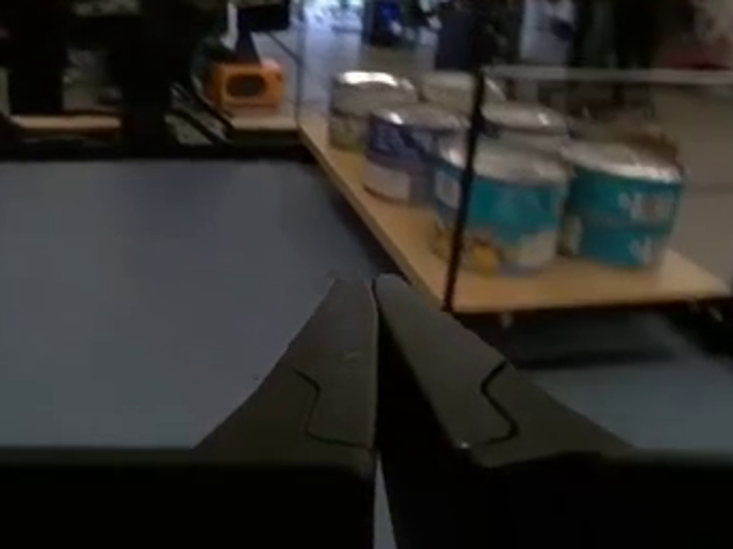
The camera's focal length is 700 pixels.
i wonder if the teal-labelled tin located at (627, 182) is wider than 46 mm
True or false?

True.

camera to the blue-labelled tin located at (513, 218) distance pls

Roughly 41.8 cm.

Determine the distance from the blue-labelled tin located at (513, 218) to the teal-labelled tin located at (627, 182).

Best guess: 8.0 cm.

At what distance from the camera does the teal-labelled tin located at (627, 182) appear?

About 43.2 cm.

